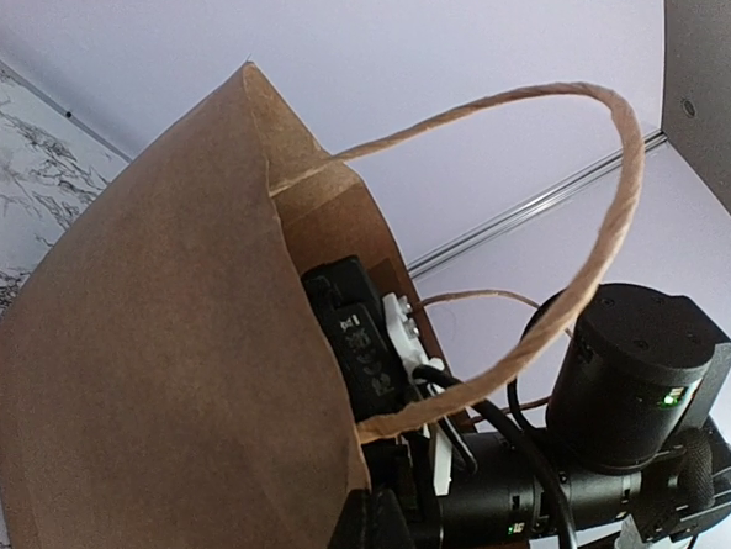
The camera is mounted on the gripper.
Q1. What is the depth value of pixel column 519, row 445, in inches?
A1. 6.1 inches.

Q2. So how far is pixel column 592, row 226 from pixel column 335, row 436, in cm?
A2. 93.3 centimetres.

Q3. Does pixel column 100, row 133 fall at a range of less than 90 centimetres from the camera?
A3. Yes.

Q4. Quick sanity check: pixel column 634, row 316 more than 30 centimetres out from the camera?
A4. No.

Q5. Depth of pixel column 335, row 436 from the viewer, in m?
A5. 0.093 metres.

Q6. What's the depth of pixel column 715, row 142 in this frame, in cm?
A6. 72.7 centimetres.

